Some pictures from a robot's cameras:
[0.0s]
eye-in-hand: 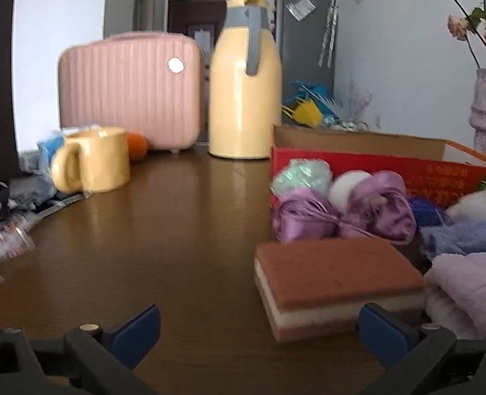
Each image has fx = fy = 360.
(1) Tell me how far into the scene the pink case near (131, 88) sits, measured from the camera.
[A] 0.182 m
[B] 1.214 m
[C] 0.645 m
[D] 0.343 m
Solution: [C] 0.645 m
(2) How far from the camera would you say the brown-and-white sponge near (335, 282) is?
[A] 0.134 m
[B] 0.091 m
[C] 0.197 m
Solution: [C] 0.197 m
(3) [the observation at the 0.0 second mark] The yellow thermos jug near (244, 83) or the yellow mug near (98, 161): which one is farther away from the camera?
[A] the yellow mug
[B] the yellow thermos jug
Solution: [B] the yellow thermos jug
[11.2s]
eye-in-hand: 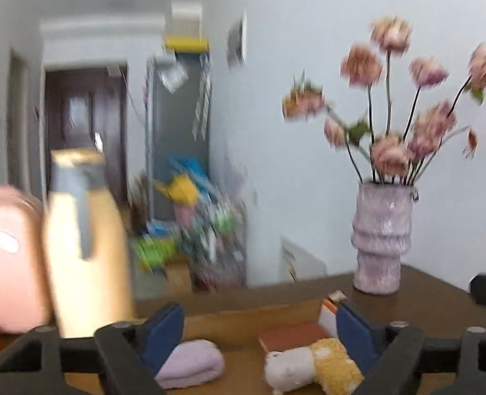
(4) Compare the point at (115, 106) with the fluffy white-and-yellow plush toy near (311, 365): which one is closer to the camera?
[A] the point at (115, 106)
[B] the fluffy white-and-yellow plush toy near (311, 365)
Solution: [B] the fluffy white-and-yellow plush toy near (311, 365)
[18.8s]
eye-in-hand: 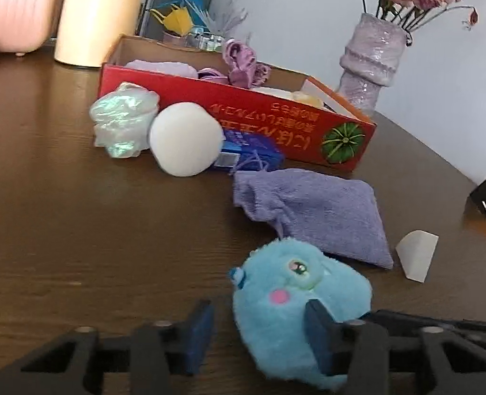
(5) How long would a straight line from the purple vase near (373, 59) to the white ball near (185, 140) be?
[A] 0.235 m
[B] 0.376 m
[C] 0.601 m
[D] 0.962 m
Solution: [C] 0.601 m
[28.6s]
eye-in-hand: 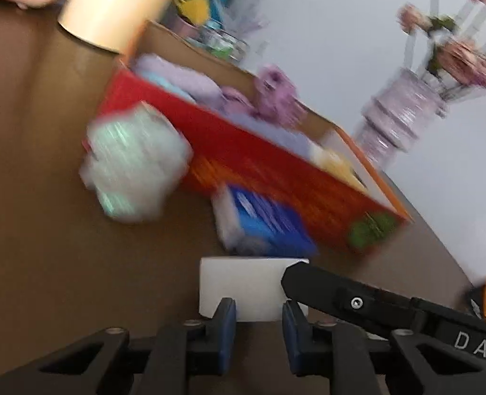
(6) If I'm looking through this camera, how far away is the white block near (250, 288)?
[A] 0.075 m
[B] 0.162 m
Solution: [B] 0.162 m
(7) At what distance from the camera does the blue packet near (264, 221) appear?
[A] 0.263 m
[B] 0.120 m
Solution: [A] 0.263 m
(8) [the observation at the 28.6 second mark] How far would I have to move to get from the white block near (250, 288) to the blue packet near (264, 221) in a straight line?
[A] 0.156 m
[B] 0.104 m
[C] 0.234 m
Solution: [B] 0.104 m
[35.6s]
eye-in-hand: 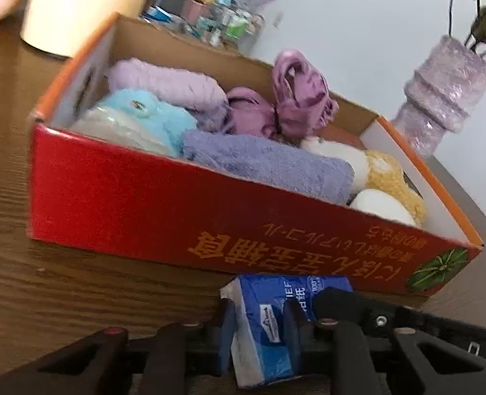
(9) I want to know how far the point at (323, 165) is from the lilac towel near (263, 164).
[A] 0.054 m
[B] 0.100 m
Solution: [A] 0.054 m
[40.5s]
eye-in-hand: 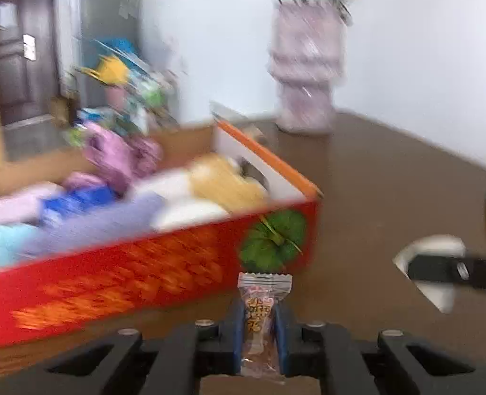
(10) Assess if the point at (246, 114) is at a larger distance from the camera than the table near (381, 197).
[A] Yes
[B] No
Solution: [A] Yes
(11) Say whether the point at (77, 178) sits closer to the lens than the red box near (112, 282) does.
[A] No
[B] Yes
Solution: [A] No
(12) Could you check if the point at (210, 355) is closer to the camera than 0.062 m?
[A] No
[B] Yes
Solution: [A] No
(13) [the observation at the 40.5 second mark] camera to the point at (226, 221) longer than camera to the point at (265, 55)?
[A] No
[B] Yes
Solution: [A] No
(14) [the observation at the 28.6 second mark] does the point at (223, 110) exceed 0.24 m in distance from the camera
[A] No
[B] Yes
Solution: [B] Yes
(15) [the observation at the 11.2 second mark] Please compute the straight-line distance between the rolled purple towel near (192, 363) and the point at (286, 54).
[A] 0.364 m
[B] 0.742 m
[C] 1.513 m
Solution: [C] 1.513 m
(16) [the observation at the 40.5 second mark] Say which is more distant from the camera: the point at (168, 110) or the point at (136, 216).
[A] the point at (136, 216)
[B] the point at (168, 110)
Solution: [B] the point at (168, 110)
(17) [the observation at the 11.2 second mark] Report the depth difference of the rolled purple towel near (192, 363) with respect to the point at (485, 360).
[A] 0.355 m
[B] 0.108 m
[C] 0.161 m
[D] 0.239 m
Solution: [A] 0.355 m
